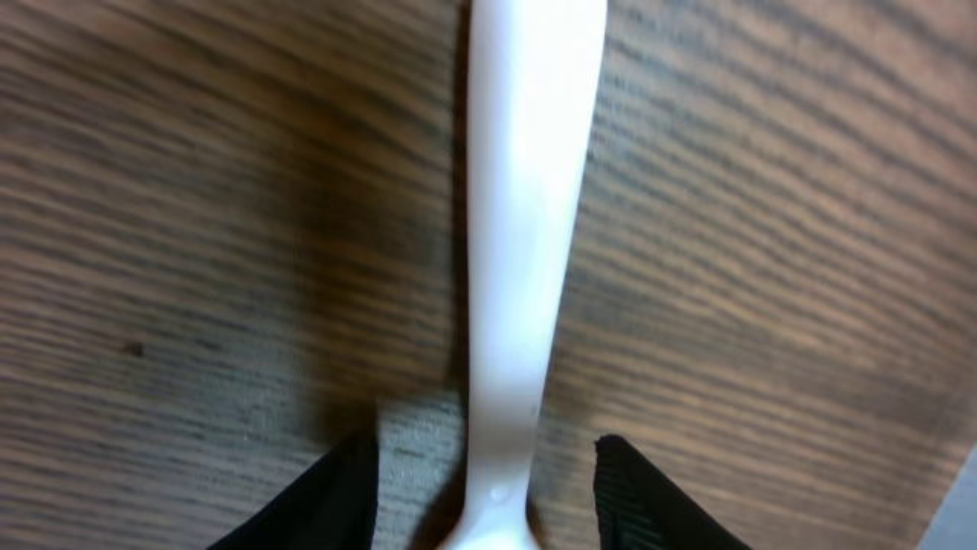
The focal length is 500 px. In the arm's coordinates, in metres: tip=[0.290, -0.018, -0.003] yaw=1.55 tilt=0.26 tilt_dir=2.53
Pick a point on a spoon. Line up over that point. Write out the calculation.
Spoon: pixel (538, 37)
Going straight down, the gripper lands at: (484, 452)
Error right in the image ~ 0.007 m
Error up in the image ~ 0.074 m
Image right, in the arm's axes = (cos(yaw), sin(yaw)) = (cos(1.55), sin(1.55)) = (0.021, 1.000)
Image up, in the arm's axes = (-sin(yaw), cos(yaw)) = (-1.000, 0.021)
Move = error right * image right + error up * image up = 0.007 * (0.021, 1.000) + 0.074 * (-1.000, 0.021) = (-0.074, 0.009) m
New position = tip + move = (0.290, -0.018) + (-0.074, 0.009) = (0.216, -0.009) m
Distance to move = sqrt((-0.074)**2 + 0.009**2) = 0.075 m
Lined up already (within 0.02 m)? 0.075 >= 0.02, so no
